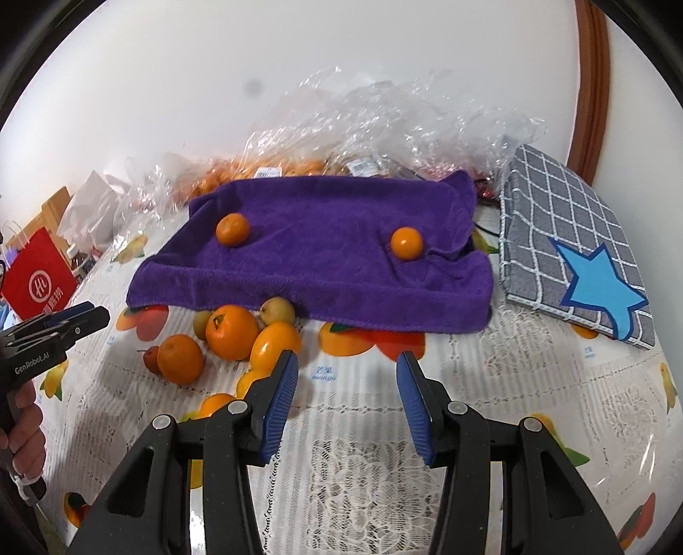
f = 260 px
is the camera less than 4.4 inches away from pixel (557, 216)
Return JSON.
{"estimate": false}

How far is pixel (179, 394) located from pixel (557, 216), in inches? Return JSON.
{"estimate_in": 18.5}

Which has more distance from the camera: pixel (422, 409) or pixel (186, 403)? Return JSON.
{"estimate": "pixel (186, 403)"}

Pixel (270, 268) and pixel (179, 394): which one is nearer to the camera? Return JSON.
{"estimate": "pixel (179, 394)"}

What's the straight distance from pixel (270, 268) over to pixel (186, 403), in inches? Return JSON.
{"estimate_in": 6.0}

